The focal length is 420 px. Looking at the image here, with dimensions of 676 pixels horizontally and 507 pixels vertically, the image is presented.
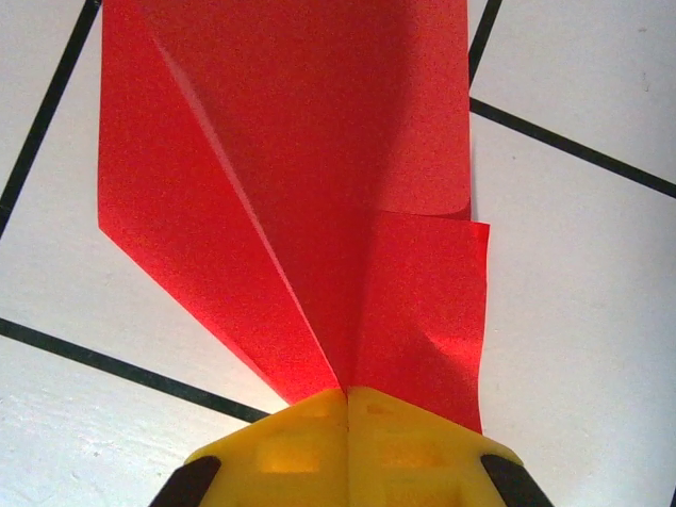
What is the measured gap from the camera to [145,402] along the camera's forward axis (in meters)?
0.107

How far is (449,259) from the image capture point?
0.112 metres

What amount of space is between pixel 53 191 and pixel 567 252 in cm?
14.0

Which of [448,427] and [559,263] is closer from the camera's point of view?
[448,427]

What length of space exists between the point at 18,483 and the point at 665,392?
176 millimetres

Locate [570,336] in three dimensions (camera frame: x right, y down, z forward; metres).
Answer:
(0.066, 0.023, 0.118)

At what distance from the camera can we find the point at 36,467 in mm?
104

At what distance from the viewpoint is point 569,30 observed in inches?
4.76

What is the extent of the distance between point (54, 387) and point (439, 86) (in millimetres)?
127

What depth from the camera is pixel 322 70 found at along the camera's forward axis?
11.0 cm

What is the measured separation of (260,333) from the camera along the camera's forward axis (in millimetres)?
108

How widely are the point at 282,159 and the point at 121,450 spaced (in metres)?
0.085

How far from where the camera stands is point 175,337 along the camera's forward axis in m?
0.109

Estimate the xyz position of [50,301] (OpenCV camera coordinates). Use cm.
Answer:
(-7.3, 1.2, 10.6)

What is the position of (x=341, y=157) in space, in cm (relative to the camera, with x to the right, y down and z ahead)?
(0.1, -2.5, 11.0)

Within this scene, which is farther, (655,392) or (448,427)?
(655,392)

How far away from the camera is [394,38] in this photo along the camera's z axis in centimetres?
11.2

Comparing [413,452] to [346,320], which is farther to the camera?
[346,320]

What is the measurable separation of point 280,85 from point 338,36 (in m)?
0.020

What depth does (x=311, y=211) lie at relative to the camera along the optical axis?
10.9cm
